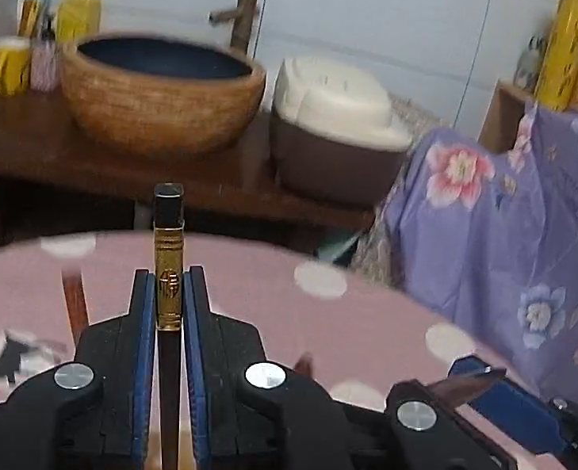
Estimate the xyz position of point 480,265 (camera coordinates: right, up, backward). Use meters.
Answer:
(0.350, -0.065, -0.839)

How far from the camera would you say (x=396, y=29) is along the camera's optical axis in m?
1.123

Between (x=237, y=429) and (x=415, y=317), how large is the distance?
1.847ft

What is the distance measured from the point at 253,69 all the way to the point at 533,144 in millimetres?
701

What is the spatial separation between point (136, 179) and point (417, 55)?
2.680 feet

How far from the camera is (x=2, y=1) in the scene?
834 mm

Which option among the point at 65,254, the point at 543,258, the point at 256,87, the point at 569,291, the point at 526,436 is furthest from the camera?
the point at 543,258

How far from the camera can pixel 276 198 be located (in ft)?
2.552

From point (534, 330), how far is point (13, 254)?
965mm

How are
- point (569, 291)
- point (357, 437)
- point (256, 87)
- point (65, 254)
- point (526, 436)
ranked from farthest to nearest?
point (569, 291) → point (256, 87) → point (65, 254) → point (526, 436) → point (357, 437)

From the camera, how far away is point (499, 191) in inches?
33.24

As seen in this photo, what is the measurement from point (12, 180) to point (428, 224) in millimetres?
756

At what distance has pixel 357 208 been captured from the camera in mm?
821

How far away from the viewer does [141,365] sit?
84 mm

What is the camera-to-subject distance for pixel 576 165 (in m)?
0.939

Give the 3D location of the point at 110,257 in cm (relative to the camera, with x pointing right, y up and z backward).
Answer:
(-20.6, -3.0, -54.2)

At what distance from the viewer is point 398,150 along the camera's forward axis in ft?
2.471

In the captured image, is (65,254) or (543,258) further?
(543,258)

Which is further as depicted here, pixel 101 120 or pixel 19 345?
pixel 101 120

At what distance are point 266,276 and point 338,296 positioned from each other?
93 mm

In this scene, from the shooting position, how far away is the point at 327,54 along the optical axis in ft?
3.708

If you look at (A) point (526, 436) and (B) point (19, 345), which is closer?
(A) point (526, 436)

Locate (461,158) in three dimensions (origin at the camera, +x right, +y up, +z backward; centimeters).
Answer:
(31.5, 12.4, -83.6)
